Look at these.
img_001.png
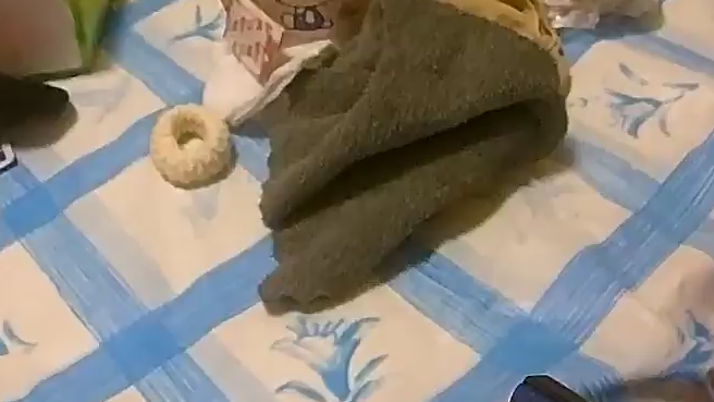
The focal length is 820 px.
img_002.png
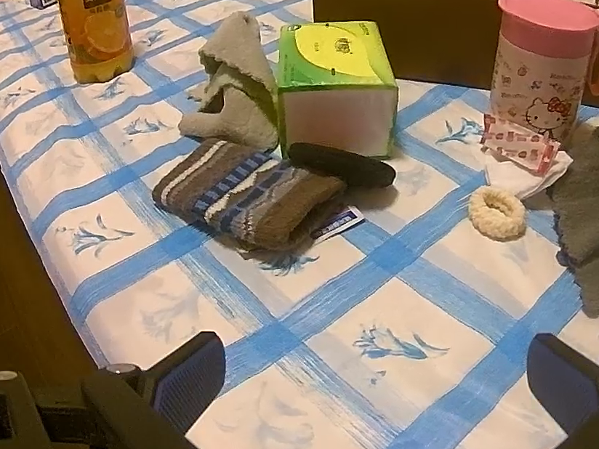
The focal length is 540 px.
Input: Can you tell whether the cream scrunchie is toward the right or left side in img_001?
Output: left
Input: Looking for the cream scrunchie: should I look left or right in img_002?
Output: right
